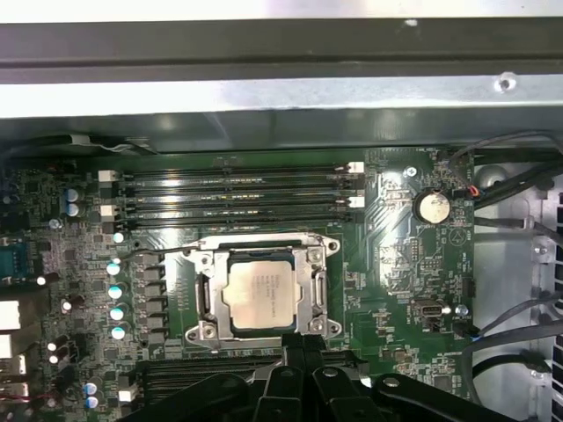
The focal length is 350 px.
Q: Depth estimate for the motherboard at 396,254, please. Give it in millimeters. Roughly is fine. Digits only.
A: 234
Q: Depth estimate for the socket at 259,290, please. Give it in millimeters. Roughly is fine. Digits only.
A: 223
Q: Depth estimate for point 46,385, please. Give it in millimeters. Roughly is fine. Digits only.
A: 226
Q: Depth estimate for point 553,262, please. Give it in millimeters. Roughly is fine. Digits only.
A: 247
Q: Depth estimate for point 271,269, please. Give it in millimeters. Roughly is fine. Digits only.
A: 223
